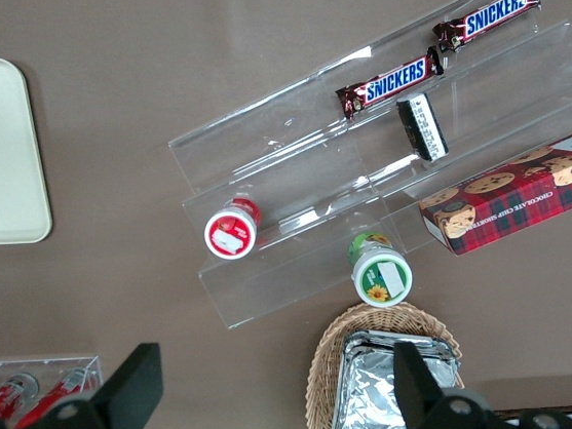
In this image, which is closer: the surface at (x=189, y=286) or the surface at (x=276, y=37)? the surface at (x=276, y=37)
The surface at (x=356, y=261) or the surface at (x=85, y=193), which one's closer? the surface at (x=356, y=261)
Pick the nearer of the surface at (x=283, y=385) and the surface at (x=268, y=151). the surface at (x=268, y=151)
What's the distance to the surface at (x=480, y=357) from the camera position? 63.5 centimeters
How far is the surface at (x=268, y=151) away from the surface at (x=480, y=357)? 46.1 centimeters
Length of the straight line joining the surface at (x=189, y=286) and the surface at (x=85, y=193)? 20.0 centimeters
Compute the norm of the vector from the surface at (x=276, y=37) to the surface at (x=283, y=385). 52.4 centimeters
